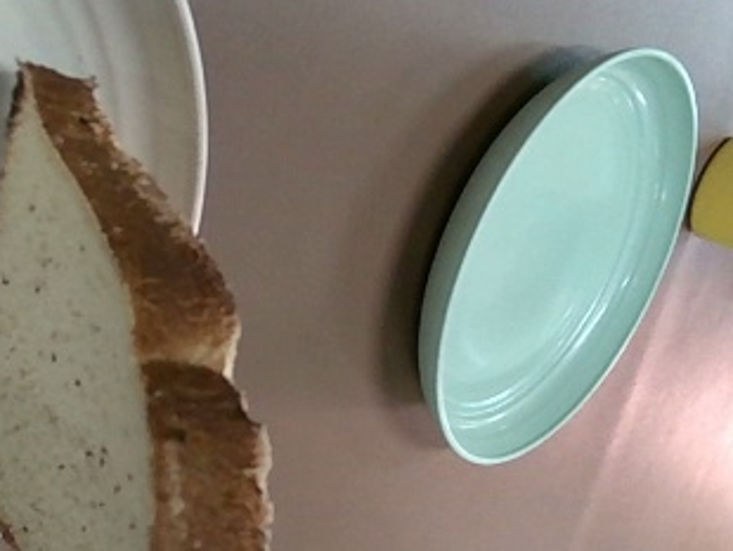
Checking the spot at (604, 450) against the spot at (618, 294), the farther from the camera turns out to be the spot at (604, 450).
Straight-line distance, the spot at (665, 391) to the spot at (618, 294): 22 cm.
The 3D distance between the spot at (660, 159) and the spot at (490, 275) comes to 12 cm.
